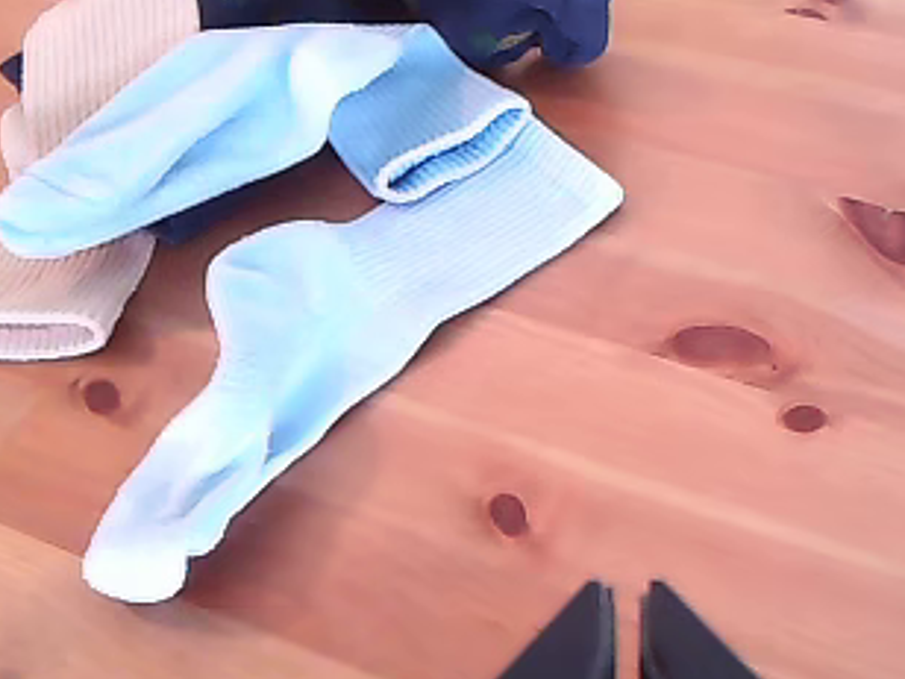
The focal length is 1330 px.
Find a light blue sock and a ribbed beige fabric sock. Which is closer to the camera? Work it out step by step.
Light blue sock: pixel (327, 310), depth: about 46.9 cm
Ribbed beige fabric sock: pixel (130, 7), depth: about 51.6 cm
Depths: 46.9 < 51.6
Answer: light blue sock
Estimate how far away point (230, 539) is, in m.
0.43
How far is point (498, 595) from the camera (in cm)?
40.8
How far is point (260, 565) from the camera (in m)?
0.42
